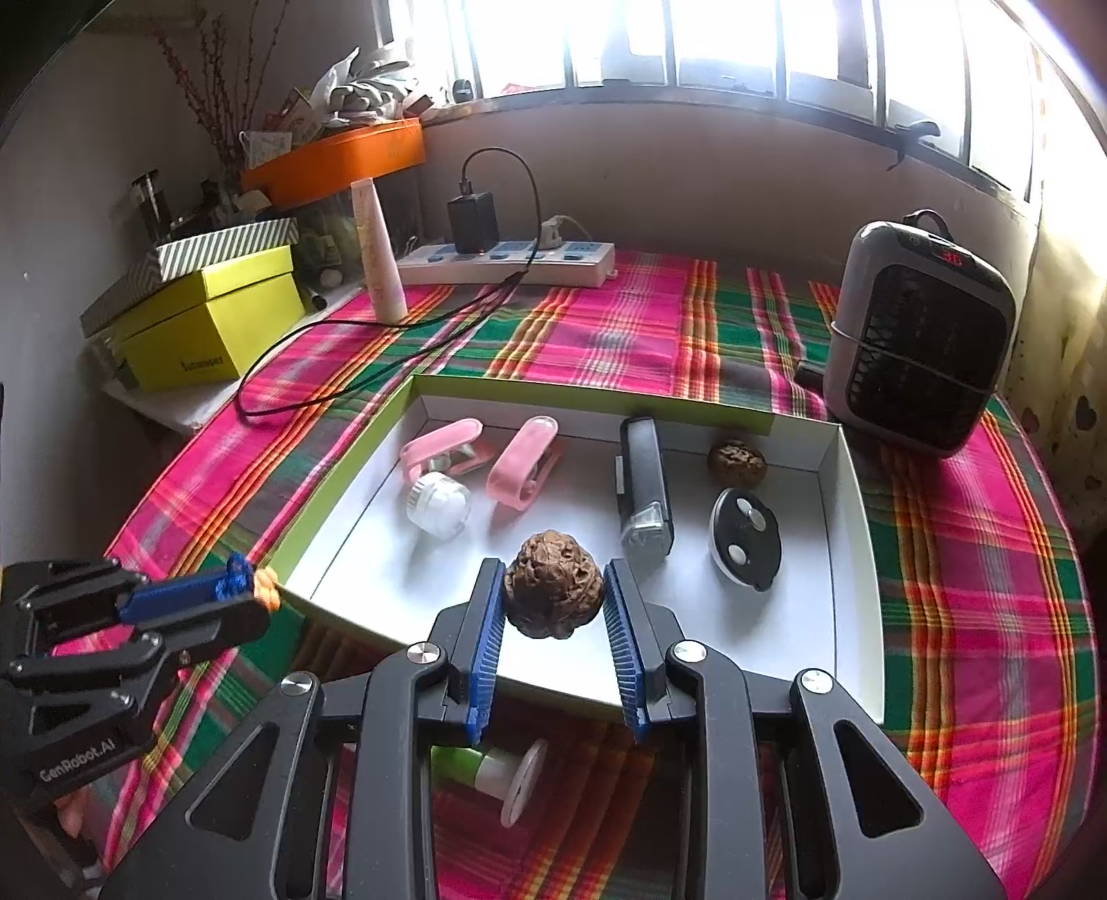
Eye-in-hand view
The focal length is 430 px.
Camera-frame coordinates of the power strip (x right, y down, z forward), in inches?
(1.1, -7.6, 14.9)
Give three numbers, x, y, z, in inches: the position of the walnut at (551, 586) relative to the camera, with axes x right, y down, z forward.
(0.0, 1.2, 4.1)
